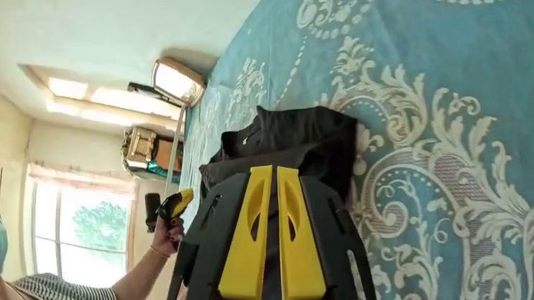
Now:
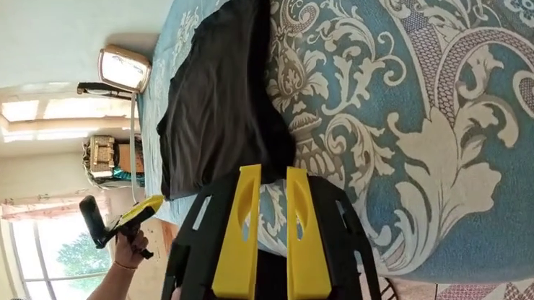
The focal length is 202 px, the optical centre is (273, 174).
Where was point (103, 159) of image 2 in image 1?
[141, 151]
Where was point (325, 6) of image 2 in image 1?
[412, 228]
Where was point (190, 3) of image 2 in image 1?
[256, 51]
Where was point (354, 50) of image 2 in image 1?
out of view
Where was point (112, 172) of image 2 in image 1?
[147, 165]
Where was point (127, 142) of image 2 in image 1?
[169, 140]
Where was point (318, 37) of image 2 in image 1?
[390, 260]
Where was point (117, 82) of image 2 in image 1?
[169, 92]
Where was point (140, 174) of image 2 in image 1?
[176, 173]
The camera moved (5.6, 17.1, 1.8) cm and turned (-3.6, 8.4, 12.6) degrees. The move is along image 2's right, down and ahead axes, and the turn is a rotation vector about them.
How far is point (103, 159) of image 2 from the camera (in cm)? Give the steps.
In image 1: (141, 151)
Lens distortion: too large to triangulate
Estimated depth ≈ 194.8 cm
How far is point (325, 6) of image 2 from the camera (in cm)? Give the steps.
In image 1: (412, 228)
Lens distortion: too large to triangulate
Estimated depth ≈ 14.9 cm
